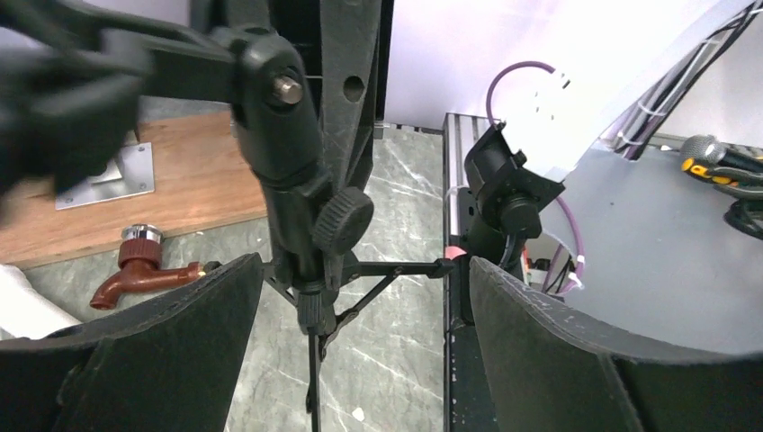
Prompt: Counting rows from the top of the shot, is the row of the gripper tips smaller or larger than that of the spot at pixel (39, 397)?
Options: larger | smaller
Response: smaller

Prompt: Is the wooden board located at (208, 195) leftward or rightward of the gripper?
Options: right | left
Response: left

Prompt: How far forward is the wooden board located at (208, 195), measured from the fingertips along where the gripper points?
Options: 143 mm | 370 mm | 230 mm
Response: 230 mm

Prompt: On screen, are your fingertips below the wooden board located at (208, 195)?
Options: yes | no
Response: yes

